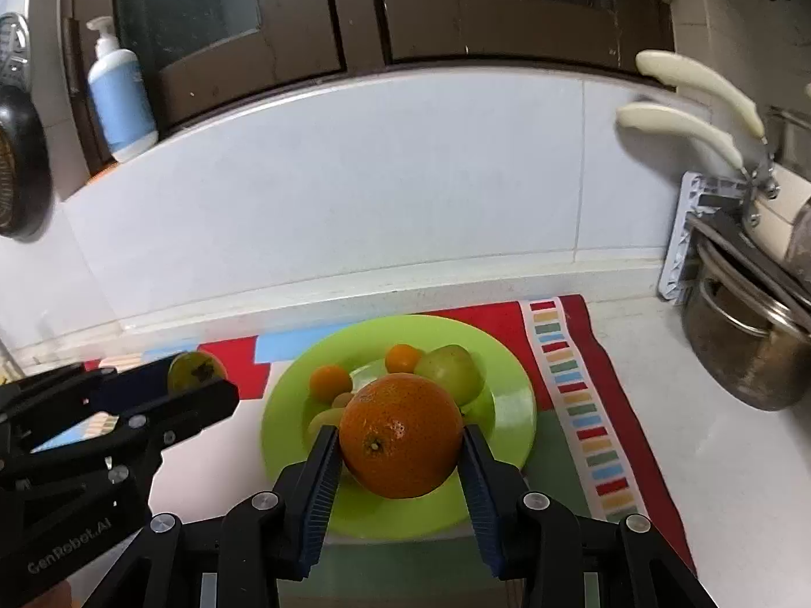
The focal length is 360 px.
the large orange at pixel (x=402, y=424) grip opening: 0.038 metres
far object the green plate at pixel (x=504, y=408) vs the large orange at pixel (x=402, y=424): the green plate
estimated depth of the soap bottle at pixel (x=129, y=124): 0.239 metres
